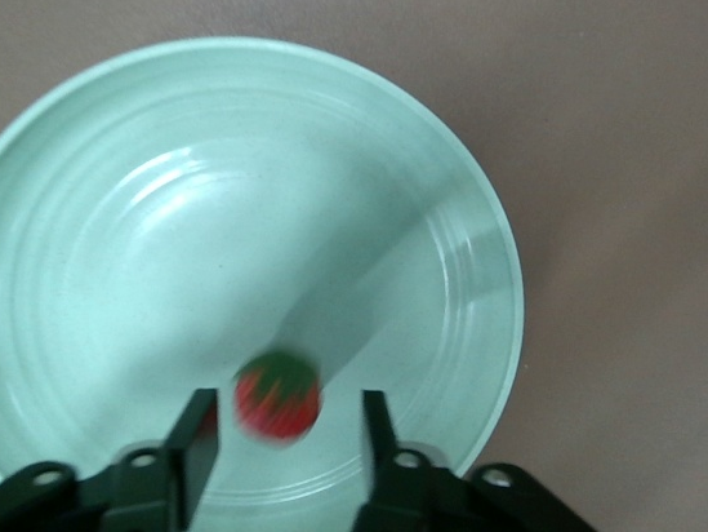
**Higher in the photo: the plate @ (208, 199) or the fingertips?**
the plate @ (208, 199)

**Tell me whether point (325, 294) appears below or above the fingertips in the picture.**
above

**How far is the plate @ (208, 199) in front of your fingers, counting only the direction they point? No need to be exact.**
about 2 cm

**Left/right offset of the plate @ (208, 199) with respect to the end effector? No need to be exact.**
3 cm left

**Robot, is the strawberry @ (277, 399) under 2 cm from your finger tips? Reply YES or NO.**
YES

